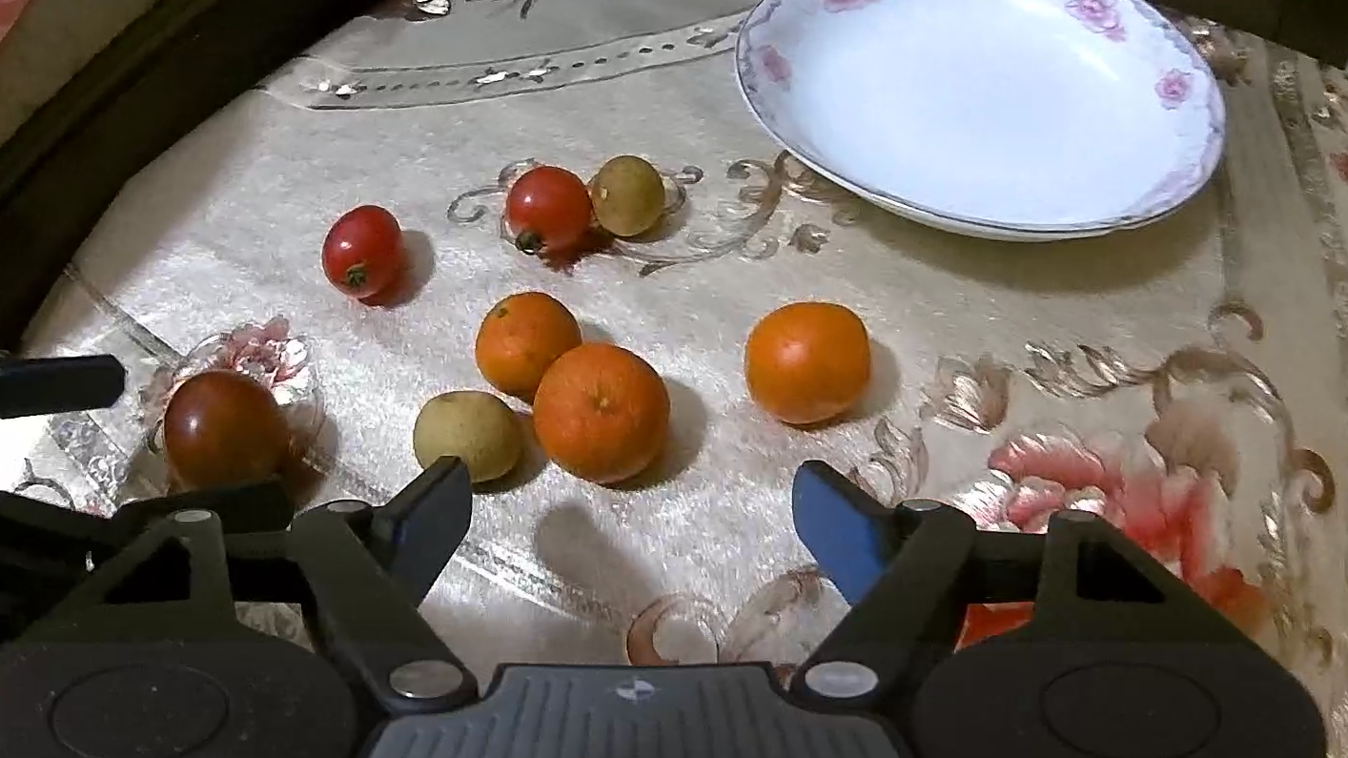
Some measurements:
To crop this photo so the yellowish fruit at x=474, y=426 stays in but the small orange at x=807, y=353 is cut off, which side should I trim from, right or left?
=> right
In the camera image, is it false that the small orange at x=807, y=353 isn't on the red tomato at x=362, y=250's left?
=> no
